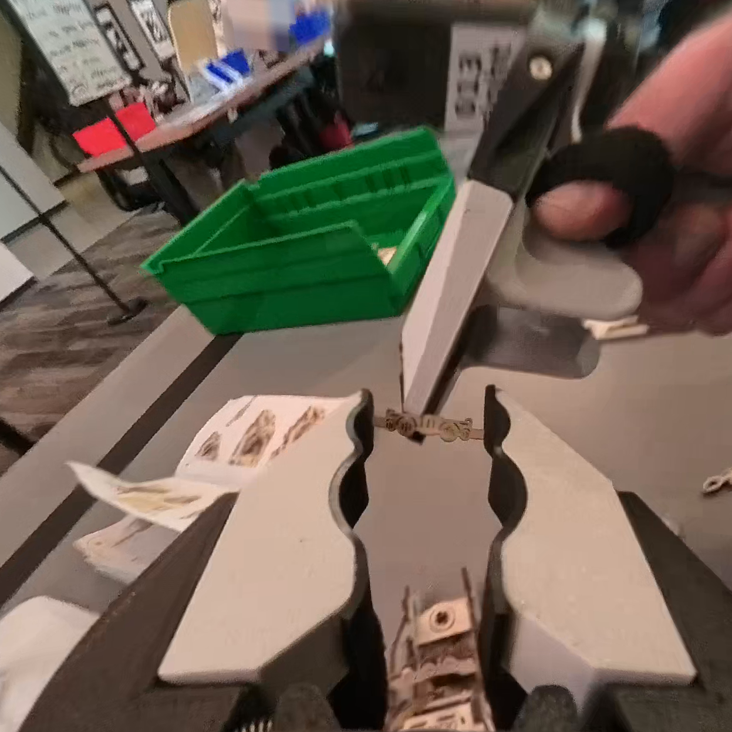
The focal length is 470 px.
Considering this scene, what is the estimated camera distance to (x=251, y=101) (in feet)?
8.65

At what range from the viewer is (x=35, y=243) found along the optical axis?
4.99 metres

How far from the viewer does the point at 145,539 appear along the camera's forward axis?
14.04 inches

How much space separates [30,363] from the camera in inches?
123.53

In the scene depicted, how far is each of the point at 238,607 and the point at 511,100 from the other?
139 millimetres

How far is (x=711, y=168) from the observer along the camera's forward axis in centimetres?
14.7

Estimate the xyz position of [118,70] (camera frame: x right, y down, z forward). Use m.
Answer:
(-0.663, -0.795, 1.608)

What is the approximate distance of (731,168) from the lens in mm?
146

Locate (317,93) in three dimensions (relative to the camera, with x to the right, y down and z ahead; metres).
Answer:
(-0.248, -1.671, 3.432)

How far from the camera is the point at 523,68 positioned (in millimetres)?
138

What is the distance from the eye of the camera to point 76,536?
0.42 metres

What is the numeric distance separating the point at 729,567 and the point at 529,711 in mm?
214

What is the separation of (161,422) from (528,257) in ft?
1.51

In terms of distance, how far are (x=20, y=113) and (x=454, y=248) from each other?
7.15 metres

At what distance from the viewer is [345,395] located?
42.1cm

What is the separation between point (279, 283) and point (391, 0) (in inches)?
12.90

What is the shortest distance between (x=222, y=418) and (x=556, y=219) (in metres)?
0.37

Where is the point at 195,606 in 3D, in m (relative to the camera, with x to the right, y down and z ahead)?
(-0.025, 0.037, 0.070)
